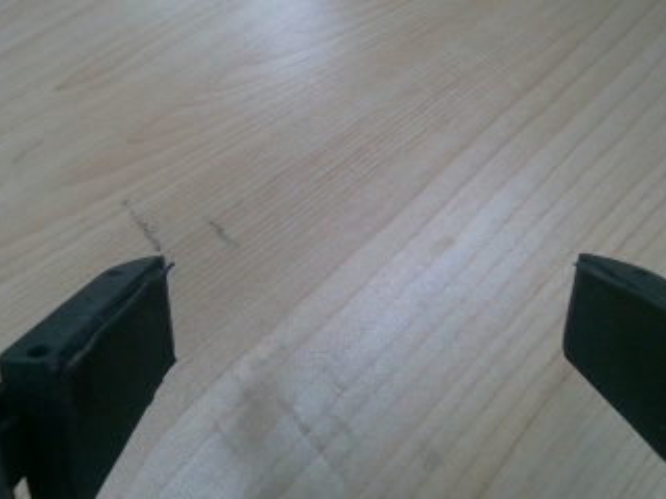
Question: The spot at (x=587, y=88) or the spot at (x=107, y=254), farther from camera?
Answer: The spot at (x=587, y=88) is the farther one.

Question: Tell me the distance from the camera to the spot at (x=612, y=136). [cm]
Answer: About 17.8 centimeters.

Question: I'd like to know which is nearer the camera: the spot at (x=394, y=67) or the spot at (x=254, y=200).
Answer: It's the spot at (x=254, y=200).

